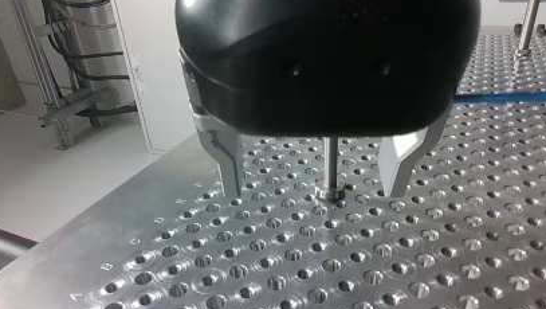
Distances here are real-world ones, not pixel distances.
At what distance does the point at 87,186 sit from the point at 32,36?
0.64 meters

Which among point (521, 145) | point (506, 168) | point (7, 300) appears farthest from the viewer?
point (521, 145)

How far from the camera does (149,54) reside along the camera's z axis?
5.003 feet

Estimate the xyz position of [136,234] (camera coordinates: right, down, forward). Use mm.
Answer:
(-75, 44, 226)

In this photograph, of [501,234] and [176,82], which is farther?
[176,82]

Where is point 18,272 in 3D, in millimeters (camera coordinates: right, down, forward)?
(-127, 59, 205)

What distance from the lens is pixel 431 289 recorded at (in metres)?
0.18

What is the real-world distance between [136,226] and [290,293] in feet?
0.33

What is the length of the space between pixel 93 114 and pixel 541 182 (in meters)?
1.99

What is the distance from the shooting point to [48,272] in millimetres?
204

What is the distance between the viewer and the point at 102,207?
0.822ft

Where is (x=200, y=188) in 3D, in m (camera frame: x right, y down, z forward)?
(-0.047, 0.022, 0.264)

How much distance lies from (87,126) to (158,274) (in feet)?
6.70

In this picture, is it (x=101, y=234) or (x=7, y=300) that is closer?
(x=7, y=300)

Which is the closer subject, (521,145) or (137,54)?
(521,145)

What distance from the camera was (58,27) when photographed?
1.76 meters

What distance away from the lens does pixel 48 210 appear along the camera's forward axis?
57.90 inches

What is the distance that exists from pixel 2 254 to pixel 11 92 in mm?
2414

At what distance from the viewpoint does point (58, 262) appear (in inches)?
8.24

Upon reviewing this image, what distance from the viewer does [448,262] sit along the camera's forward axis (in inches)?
7.63

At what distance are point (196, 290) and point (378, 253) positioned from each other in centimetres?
9.1

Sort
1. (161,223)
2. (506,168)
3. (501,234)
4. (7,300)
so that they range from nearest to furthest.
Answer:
1. (7,300)
2. (501,234)
3. (161,223)
4. (506,168)

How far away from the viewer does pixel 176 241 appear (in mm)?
219
